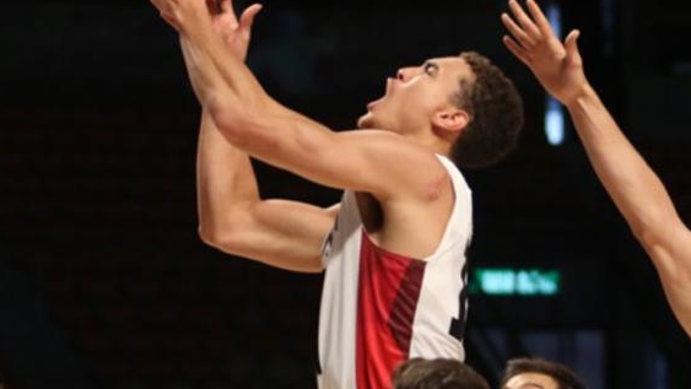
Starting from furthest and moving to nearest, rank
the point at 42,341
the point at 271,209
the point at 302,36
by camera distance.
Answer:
the point at 302,36 > the point at 42,341 > the point at 271,209

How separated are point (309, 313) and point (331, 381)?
16.3 metres

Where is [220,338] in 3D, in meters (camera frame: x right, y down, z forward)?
(-0.73, 0.84, 24.09)

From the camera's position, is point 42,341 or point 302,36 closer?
point 42,341

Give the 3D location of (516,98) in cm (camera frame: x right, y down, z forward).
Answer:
(38, -21, 909)

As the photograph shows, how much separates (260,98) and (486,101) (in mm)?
813

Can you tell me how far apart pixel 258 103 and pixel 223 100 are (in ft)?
0.26

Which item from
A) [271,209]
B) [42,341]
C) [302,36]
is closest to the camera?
[271,209]

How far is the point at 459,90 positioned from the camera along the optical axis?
900cm

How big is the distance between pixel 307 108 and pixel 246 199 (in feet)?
70.9

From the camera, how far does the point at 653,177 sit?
949 centimetres

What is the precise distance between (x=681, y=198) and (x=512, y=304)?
147cm

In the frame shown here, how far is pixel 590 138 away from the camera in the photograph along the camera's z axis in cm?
927

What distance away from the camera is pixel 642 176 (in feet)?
30.5

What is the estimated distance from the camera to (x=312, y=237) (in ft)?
30.9

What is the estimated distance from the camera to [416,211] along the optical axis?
850cm

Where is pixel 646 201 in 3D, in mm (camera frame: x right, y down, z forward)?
(676, 17, 9258)

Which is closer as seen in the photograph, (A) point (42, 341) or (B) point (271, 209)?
(B) point (271, 209)

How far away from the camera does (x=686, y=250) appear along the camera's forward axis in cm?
928

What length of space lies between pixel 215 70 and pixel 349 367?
2.17 feet

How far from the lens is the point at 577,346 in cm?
2919

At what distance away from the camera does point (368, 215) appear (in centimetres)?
866
